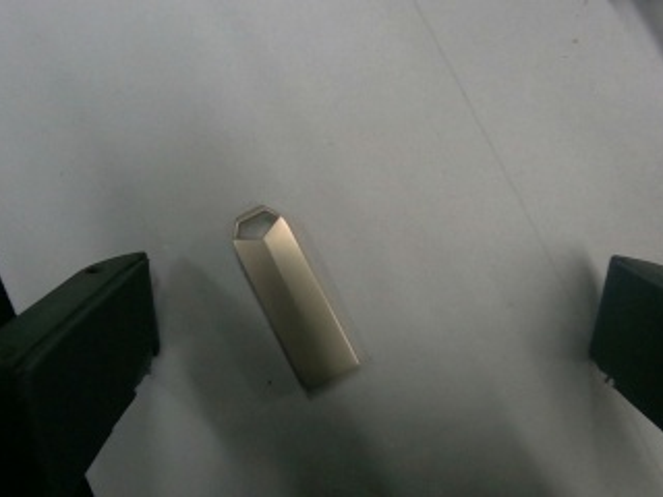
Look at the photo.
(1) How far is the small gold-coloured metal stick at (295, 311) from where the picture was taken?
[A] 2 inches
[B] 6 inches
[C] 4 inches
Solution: C
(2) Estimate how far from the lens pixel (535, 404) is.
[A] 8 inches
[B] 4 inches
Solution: B
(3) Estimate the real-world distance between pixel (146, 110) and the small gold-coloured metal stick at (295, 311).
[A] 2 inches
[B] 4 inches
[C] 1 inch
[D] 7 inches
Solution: A
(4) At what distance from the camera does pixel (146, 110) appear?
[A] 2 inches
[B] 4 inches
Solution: B
